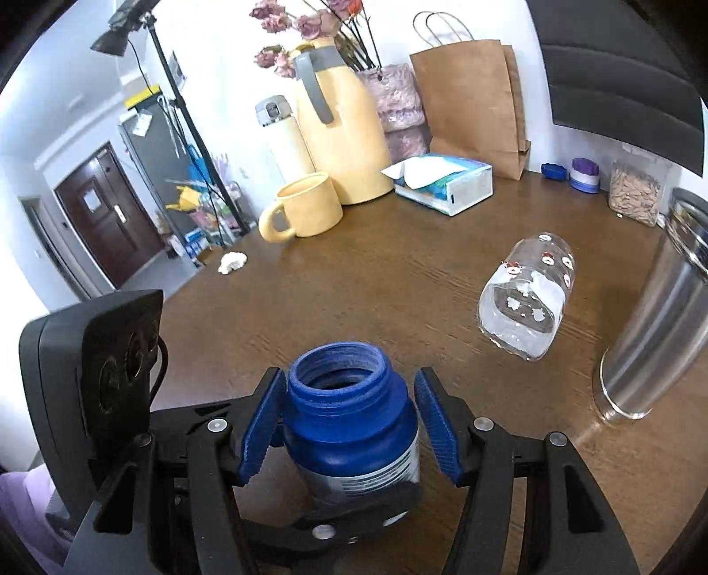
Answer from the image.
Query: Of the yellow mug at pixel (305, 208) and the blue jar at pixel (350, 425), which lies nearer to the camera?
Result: The blue jar.
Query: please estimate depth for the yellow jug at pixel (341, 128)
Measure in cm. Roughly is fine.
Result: 36 cm.
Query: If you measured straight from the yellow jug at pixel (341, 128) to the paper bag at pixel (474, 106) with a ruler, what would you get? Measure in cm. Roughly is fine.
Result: 24 cm.
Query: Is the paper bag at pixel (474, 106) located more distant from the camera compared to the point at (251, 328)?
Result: Yes.
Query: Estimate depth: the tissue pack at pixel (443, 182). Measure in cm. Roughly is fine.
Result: 31 cm.
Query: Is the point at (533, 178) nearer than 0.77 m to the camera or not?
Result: Yes.
